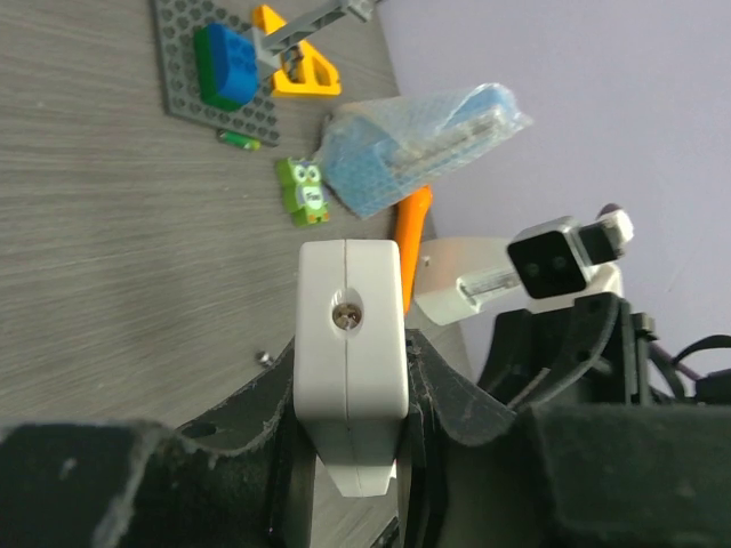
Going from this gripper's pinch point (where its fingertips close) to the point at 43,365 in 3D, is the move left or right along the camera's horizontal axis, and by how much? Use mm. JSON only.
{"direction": "left", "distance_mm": 188}

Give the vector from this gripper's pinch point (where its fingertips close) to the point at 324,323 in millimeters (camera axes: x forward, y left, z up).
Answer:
(-57, 7, 9)

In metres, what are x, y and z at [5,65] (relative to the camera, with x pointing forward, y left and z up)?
(0.308, 0.224, 0.130)

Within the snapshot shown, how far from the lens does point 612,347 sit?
9.47 inches

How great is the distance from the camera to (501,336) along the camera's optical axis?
27.9cm

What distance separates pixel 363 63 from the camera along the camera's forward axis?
730 mm

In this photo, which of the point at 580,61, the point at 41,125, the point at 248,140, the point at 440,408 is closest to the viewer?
the point at 440,408

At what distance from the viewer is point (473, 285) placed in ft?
2.252

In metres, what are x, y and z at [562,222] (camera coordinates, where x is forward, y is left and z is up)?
(0.296, -0.119, 0.031)

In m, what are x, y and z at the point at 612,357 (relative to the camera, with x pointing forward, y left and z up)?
(0.238, -0.121, -0.041)

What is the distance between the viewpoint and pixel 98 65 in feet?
1.189

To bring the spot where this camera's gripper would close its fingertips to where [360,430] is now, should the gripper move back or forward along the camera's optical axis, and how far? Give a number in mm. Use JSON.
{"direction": "back", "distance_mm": 53}

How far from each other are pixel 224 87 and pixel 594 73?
0.551 meters

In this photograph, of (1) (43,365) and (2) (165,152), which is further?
(2) (165,152)

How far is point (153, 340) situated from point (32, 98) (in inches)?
6.92

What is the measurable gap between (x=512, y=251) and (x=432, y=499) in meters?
0.256

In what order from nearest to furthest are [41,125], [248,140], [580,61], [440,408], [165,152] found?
[440,408] → [41,125] → [165,152] → [248,140] → [580,61]

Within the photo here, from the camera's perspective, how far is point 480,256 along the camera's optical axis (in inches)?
26.79

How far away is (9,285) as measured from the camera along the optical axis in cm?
28.5

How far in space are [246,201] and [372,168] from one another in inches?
6.12

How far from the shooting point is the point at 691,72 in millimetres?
645

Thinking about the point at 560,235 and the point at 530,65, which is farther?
the point at 530,65

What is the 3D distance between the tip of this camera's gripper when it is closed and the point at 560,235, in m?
0.183

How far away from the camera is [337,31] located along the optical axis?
0.685 metres

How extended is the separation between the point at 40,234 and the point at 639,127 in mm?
722

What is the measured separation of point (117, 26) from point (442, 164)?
0.329m

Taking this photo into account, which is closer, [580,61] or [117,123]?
[117,123]
